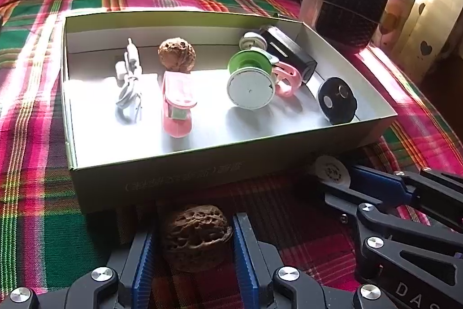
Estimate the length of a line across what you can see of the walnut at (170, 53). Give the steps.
True size ~ 2.8 cm
Endpoints: (157, 52), (195, 57)
Size in pixels = sqrt((195 - 157)**2 + (57 - 52)**2) = 38 px
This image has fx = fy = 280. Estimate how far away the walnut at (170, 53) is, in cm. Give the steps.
Distance = focal length * true size / size in pixels = 280 * 2.8 / 38 = 20.6 cm
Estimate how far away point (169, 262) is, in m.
0.11
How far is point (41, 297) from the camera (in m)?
0.07
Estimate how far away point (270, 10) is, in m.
0.38
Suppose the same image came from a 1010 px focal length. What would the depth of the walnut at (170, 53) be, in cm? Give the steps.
Distance = focal length * true size / size in pixels = 1010 * 2.8 / 38 = 74.4 cm
